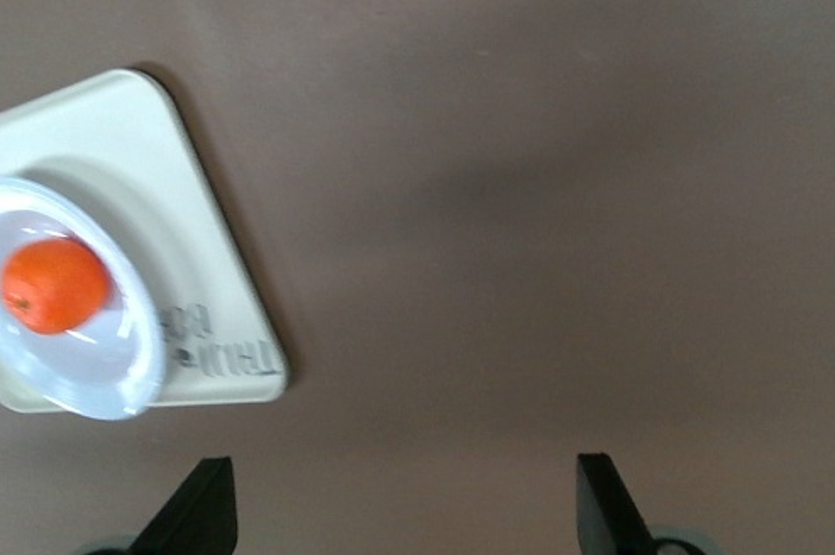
Q1. Gust hitting the plate near (99,369) on its outward-facing side: would it move right or left in the photo?
Options: left | right
A1. right

Q2. Would it be wrong to say the plate near (99,369) is in the right half of the picture?
Options: yes | no
A2. yes

